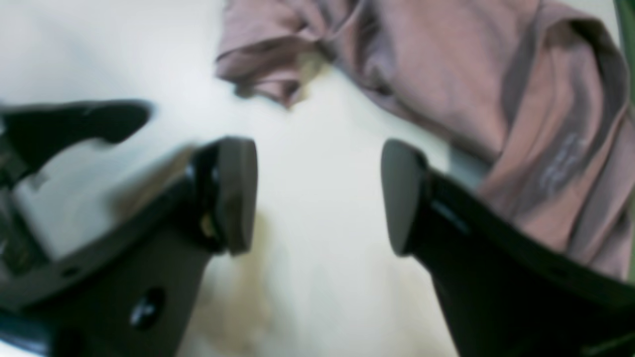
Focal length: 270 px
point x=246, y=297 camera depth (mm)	234
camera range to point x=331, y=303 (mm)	232
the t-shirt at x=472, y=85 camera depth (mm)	232
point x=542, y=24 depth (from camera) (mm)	236
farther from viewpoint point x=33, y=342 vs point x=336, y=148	point x=336, y=148
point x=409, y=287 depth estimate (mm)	232
